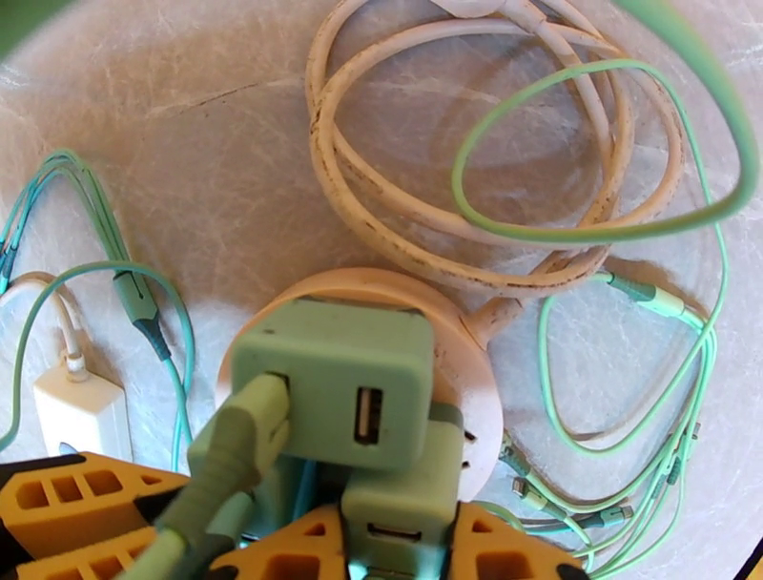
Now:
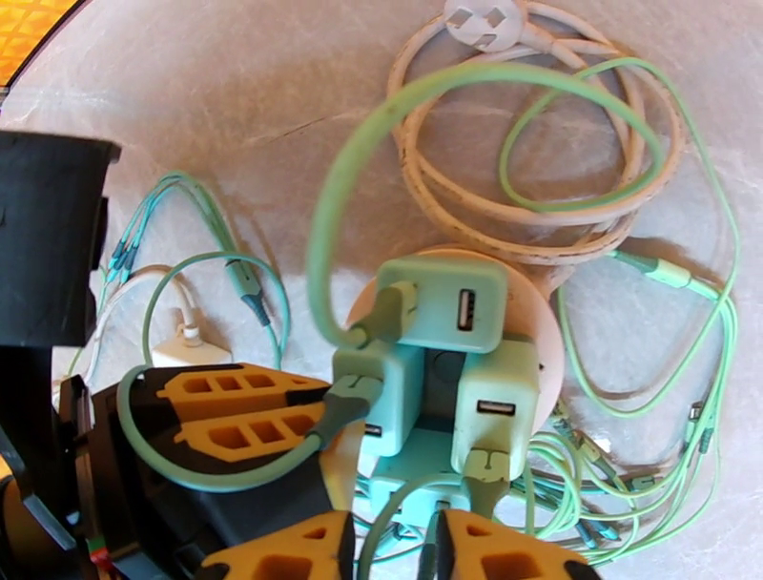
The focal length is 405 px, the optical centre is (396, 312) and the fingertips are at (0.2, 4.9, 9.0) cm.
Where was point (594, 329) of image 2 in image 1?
[575, 365]
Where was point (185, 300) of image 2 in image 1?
[67, 320]
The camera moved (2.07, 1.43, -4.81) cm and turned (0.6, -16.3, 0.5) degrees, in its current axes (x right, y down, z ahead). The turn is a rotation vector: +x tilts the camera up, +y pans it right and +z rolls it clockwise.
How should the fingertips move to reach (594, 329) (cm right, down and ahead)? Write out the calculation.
Same point in image 1: (575, 365)
Lens distortion: small
Corrected for the turn = (575, 365) rotated by (-0.6, 16.3, -0.5) degrees = (739, 378)
Shift in x = 739 − 594 = 145 px
Pixels from centre = 739 − 396 = 343 px
Depth = (focal length × move right − pixels from centre × move ahead) ÷ shift = (405 × 2.07 − 343 × (-4.81)) ÷ 145 = (838.35 − (-1649.83)) ÷ 145 = 2488.18 ÷ 145 = 17.2 cm
Right of the camera ≈ 9.3 cm
Down from the camera ≈ 0.8 cm
Offset = (right, down, depth) − fingertips = (9.3, 0.8, 17.2) − (0.2, 4.9, 9.0) = (9.1, -4.1, 8.2) cm
If I closed now, would that point be between the fingertips? no
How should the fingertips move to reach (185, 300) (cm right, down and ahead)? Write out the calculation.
Same point in image 1: (67, 320)
Lens distortion: too large to triangulate
Depth by eye ≈ 22.7 cm
Right of the camera ≈ -13.2 cm
Down from the camera ≈ -0.7 cm
Offset = (right, down, depth) − fingertips = (-13.2, -0.7, 22.7) − (0.2, 4.9, 9.0) = (-13.4, -5.6, 13.7) cm
If I closed now, would that point be between the fingertips? no
